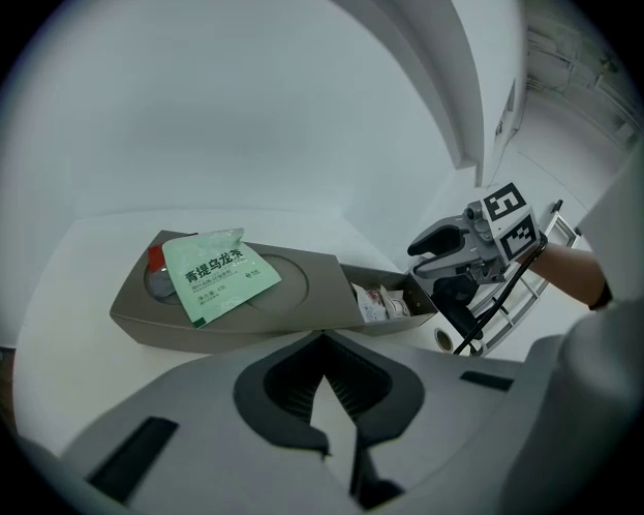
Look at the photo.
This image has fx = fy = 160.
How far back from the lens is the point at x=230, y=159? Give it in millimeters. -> 277 mm
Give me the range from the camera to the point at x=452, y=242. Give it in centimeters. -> 22.3 cm
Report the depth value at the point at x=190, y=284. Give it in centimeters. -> 11.1 cm
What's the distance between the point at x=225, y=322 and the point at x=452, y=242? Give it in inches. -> 13.1 in
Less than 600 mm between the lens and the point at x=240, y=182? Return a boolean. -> True
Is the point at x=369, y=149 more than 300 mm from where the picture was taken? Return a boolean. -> True
